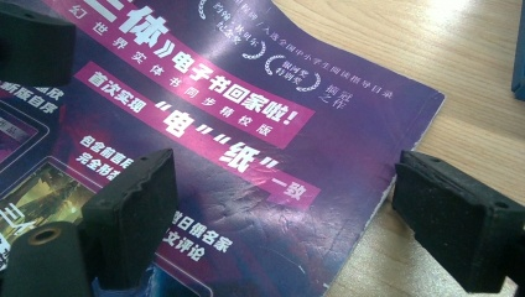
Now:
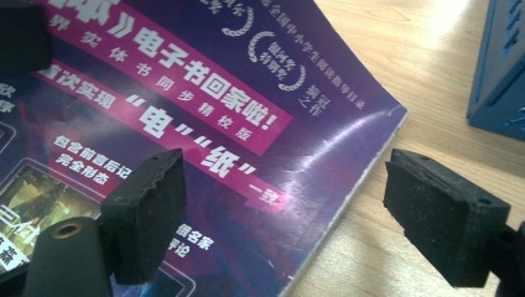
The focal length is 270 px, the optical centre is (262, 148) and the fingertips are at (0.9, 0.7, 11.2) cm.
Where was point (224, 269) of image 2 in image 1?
[247, 275]
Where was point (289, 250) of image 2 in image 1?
[321, 253]
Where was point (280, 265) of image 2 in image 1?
[312, 271]
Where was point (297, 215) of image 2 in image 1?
[329, 212]
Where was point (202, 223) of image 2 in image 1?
[219, 221]
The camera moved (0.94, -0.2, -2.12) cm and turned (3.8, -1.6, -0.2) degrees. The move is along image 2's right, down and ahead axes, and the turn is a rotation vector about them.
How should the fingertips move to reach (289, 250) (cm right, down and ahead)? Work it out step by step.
In image 1: (321, 253)
Lens distortion: small
Without the rotation = (321, 253) rotated by (-3.8, 1.6, 0.2) degrees = (330, 275)
Disparity in x = 330 − 289 = 41 px
Pixels from centre = 330 − 262 = 68 px
Depth = (focal length × move right − pixels from centre × move ahead) ÷ disparity = (270 × 0.94 − 68 × (-2.12)) ÷ 41 = (253.8 − (-144.16)) ÷ 41 = 397.96 ÷ 41 = 9.7 cm
Right of the camera = (x − centre x) × depth ÷ focal length = (289 − 262) × 9.7 ÷ 270 = 1.0 cm
Down from the camera = (y − centre y) × depth ÷ focal length = (250 − 148) × 9.7 ÷ 270 = 3.7 cm
From the fingertips = (right, down, depth) − fingertips = (1.0, 3.7, 9.7) − (0.9, 0.7, 11.2) = (0.1, 3.0, -1.5) cm
Is that point where the fingertips would close? no
